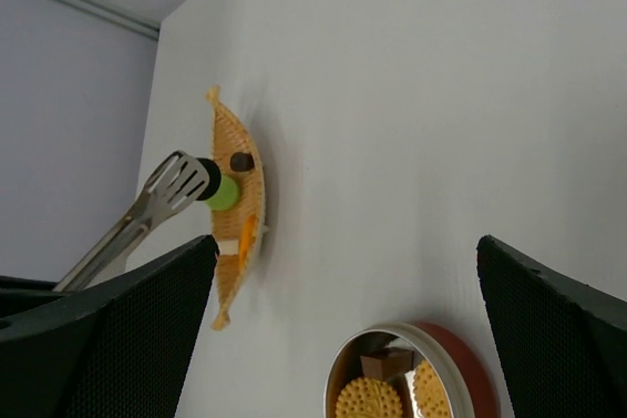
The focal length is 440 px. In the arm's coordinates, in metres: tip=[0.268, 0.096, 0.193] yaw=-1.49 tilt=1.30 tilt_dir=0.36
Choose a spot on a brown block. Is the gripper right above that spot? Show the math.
Brown block: at (388, 362)
Going straight down, the gripper lands at: (549, 277)
Gap right in the picture ≈ -0.108 m
Gap up in the picture ≈ -0.053 m
Picture right, in the arm's axes = (cos(yaw), sin(yaw)) = (cos(-1.49), sin(-1.49)) = (0.081, -0.997)
Picture up, in the arm's axes = (-sin(yaw), cos(yaw)) = (0.997, 0.081)
Move = gap right × picture right + gap up × picture up = -0.108 × (0.081, -0.997) + (-0.053) × (0.997, 0.081) = (-0.062, 0.103) m
Target = tip + move = (0.268, 0.096) + (-0.062, 0.103) = (0.206, 0.199) m
Distance to move = √((-0.062)² + 0.103²) = 0.120 m
Lined up (within 0.02 m)? 0.120 ≥ 0.02, so no
